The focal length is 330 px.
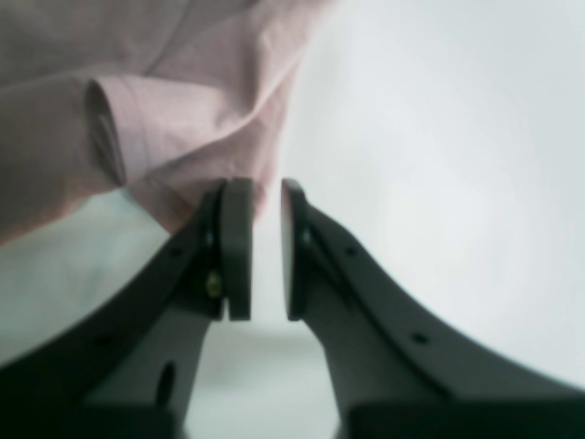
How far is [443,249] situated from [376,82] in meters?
0.093

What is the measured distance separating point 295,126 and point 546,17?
0.144 m

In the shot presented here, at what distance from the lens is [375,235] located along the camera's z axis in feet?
0.577

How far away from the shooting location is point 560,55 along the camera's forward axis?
18.6 centimetres

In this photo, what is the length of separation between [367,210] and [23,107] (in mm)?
148

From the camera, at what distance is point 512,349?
189 mm

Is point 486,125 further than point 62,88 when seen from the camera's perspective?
Yes

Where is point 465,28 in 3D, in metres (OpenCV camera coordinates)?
(0.088, -0.097, 0.177)

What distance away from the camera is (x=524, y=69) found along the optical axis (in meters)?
0.183

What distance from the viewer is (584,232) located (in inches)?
7.59

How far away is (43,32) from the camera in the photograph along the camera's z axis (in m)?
0.112

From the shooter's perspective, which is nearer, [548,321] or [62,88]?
[62,88]

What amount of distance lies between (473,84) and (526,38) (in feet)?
0.121

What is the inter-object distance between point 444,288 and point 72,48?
199 mm

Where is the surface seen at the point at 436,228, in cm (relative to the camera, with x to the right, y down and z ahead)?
(7.4, 0.5, 18.1)

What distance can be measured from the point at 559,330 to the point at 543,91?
129 millimetres

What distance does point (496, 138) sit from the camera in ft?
0.601

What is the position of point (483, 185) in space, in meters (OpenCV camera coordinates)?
(0.099, -0.018, 0.184)

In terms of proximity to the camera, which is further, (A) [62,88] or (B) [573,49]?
(B) [573,49]

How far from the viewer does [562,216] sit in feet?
0.625

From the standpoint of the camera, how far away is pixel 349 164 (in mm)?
172
